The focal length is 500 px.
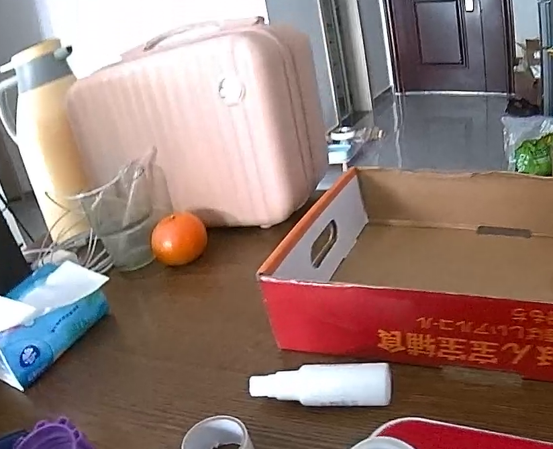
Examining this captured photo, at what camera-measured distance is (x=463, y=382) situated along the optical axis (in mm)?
313

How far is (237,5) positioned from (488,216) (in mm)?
2547

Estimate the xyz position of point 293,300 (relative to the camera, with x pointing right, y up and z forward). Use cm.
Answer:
(1.2, -5.4, 35.3)

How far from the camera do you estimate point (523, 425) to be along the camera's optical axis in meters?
0.267

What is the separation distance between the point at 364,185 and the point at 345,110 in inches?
134.91

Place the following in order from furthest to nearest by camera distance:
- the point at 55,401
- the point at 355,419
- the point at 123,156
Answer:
the point at 123,156, the point at 55,401, the point at 355,419

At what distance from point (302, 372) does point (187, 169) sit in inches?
13.19

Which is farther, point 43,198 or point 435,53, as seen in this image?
point 435,53

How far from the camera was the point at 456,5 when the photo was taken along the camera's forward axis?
13.334 feet

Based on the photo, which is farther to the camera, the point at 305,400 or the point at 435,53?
the point at 435,53

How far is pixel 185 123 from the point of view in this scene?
555 mm

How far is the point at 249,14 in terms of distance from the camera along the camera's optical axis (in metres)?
2.662

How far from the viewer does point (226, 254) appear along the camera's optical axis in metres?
0.566

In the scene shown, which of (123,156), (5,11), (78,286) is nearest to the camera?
(78,286)

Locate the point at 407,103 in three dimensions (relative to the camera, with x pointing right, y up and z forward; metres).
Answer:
(1.129, 1.134, 4.336)

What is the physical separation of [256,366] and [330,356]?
59 millimetres

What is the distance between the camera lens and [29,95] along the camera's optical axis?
2.171 ft

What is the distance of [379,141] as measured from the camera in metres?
3.445

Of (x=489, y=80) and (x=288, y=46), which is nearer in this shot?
(x=288, y=46)

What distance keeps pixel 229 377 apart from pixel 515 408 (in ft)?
0.703

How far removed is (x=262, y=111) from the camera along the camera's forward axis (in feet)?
1.699

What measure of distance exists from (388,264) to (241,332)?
0.514ft

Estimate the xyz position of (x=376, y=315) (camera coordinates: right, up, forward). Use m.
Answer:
(0.067, -0.061, 0.328)
